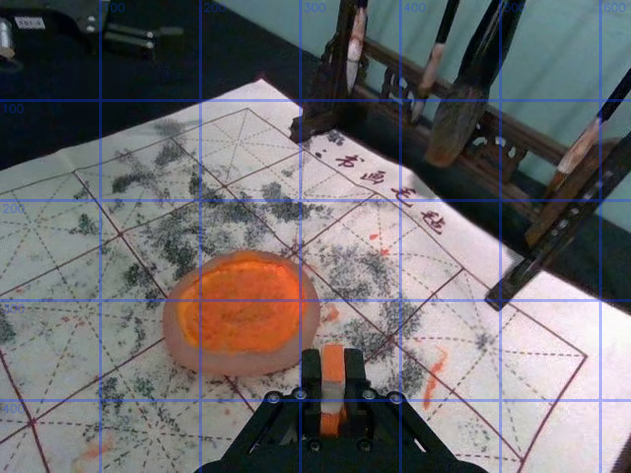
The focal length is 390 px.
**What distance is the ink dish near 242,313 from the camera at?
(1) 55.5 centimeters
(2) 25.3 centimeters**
2

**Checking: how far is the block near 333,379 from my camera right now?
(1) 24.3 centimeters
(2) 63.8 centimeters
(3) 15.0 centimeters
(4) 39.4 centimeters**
3

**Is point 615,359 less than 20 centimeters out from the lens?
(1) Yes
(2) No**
2

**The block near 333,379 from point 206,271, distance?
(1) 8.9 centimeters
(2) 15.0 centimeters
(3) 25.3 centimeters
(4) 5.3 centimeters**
2

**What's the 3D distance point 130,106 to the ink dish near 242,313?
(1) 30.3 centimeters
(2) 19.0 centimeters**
1

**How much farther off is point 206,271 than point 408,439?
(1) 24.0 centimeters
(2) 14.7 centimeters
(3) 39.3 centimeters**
2

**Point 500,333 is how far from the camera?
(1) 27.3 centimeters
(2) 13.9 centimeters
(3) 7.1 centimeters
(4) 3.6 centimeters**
1

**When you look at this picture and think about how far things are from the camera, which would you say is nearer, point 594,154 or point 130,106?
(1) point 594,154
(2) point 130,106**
1

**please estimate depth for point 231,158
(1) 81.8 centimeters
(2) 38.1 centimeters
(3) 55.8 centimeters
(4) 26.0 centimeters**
2

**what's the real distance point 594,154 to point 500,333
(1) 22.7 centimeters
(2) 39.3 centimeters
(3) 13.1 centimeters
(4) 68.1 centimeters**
3

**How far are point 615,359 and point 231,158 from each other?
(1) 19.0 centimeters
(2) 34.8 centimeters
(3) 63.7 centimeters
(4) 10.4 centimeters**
2

